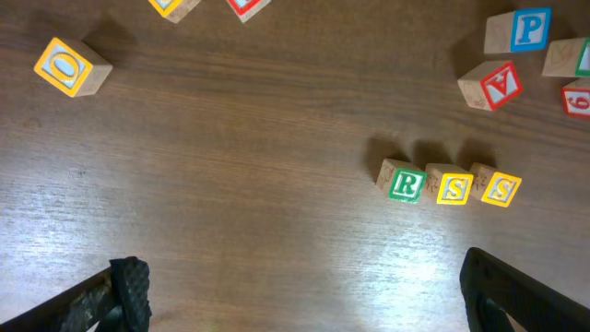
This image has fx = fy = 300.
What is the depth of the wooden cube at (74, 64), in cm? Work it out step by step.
Actual size ≈ 3.9 cm
Edges: (58, 88), (87, 46)
Size in the image = √((87 - 58)² + (88 - 46)²) = 51 px
Distance = focal length · actual size / size in the image = 300 · 3.9 / 51 = 22.9 cm
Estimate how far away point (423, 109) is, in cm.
27.9
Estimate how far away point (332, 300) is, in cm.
33.8
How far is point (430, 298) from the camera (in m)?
0.350
